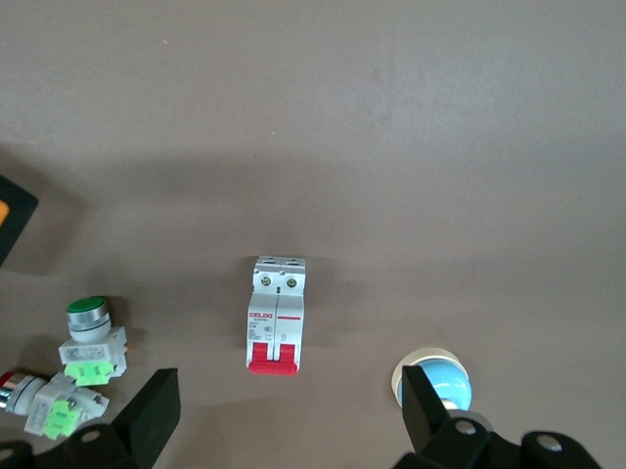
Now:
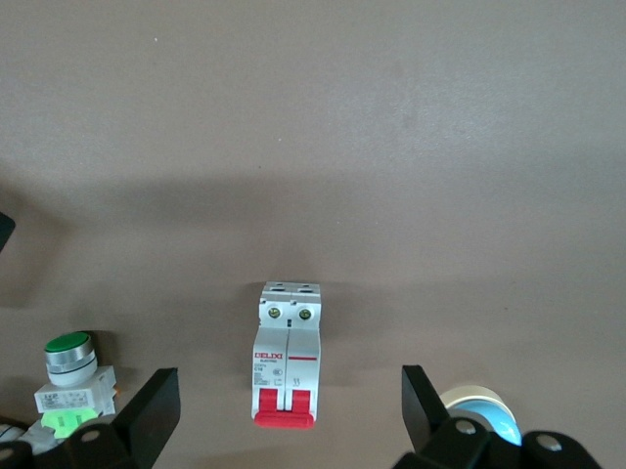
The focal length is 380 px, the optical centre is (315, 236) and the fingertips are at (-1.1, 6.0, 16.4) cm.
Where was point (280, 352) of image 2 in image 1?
[270, 312]
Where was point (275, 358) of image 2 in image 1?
[266, 317]
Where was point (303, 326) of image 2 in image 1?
[290, 293]
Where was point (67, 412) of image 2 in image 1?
[86, 364]
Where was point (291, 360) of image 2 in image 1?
[280, 319]
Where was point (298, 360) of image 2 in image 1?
[285, 319]
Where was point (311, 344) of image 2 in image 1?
[296, 307]
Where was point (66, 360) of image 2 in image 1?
[85, 319]
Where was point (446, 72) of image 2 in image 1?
[418, 78]
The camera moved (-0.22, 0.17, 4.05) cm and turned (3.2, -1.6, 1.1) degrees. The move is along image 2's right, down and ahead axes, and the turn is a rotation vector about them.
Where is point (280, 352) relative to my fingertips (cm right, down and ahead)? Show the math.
Same point in image 1: (270, 312)
Lens distortion: small
Corrected for the turn = (270, 312) rotated by (-3.2, 1.6, -1.1) degrees = (282, 335)
Parallax in y = 335 - 352 = -17 px
Pixels from centre = 335 - 236 = 99 px
Depth = (focal length * move down - pixels from centre * move ahead) / parallax = (380 * 0.17 - 99 * 4.05) / (-17) = (64.6 - 400.95) / (-17) = -336.35 / (-17) = 19.8 cm
Right of the camera = (x - centre x) * depth / focal length = (280 - 315) * 19.8 / 380 = -1.8 cm
Down from the camera = (y - centre y) * depth / focal length = (352 - 236) * 19.8 / 380 = 6.0 cm
Offset = (right, down, depth) - fingertips = (-1.8, 6.0, 19.8) - (-1.1, 6.0, 16.4) = (-0.7, 0.0, 3.4) cm
Between the fingers? no
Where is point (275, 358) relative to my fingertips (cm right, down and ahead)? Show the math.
Same point in image 1: (266, 317)
Lens distortion: small
Corrected for the turn = (266, 317) rotated by (-3.2, 1.6, -1.1) degrees = (278, 340)
Parallax in y = 340 - 358 = -18 px
Pixels from centre = 340 - 236 = 104 px
Depth = (focal length * move down - pixels from centre * move ahead) / parallax = (380 * 0.17 - 104 * 4.05) / (-18) = (64.6 - 421.2) / (-18) = -356.6 / (-18) = 19.8 cm
Right of the camera = (x - centre x) * depth / focal length = (275 - 315) * 19.8 / 380 = -2.1 cm
Down from the camera = (y - centre y) * depth / focal length = (358 - 236) * 19.8 / 380 = 6.4 cm
Offset = (right, down, depth) - fingertips = (-2.1, 6.4, 19.8) - (-1.1, 6.0, 16.4) = (-1.0, 0.4, 3.4) cm
Between the fingers? no
